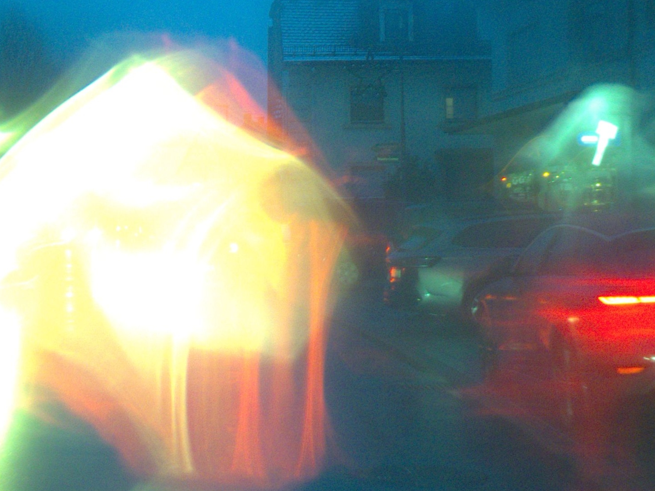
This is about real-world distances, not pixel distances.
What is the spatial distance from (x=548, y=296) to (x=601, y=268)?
107 cm

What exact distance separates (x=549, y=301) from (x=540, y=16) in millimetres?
26646

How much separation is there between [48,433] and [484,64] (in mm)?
40969

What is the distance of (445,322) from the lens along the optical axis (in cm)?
1902

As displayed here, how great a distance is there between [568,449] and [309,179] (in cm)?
4082

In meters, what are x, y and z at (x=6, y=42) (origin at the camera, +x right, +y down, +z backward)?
(-9.38, -5.89, -45.21)

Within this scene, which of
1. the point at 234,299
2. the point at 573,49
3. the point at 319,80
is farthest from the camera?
the point at 319,80

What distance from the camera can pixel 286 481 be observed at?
8994 millimetres

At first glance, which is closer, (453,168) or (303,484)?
(303,484)

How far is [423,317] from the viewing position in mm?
19183

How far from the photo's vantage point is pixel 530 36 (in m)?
38.1

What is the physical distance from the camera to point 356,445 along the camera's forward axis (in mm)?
10225

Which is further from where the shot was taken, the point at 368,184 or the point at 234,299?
the point at 368,184

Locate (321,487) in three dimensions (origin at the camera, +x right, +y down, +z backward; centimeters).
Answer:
(-4, 136, -874)

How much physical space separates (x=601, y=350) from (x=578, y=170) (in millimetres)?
25185

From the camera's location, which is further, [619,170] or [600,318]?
[619,170]

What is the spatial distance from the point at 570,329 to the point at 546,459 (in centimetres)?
112

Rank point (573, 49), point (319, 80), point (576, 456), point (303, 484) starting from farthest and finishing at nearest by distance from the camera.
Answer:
point (319, 80) → point (573, 49) → point (576, 456) → point (303, 484)

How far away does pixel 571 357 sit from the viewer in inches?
424

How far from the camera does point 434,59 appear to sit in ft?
166

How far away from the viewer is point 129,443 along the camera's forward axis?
10357 mm

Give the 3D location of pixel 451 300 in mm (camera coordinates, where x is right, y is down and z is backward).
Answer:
(1518, 674, -18993)

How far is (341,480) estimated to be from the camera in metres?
8.90
